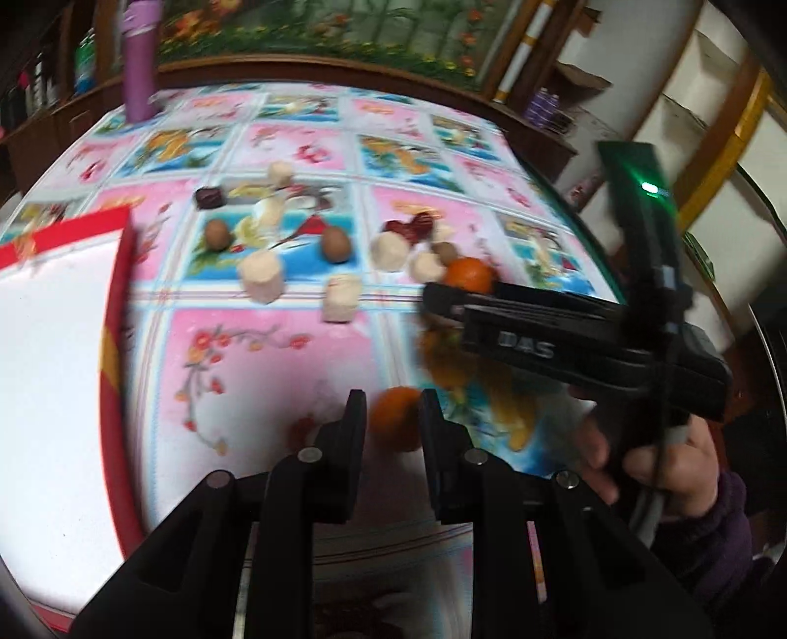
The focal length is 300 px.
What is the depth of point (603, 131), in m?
1.07
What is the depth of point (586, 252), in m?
0.36
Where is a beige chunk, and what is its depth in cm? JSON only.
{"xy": [260, 271], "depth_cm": 15.3}
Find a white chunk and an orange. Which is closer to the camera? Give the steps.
White chunk: pixel (389, 247), depth ≈ 20.5 cm
Orange: pixel (394, 411), depth ≈ 13.3 cm
Compare the depths: 13.3 < 20.5
Answer: orange
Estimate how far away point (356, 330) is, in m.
0.18
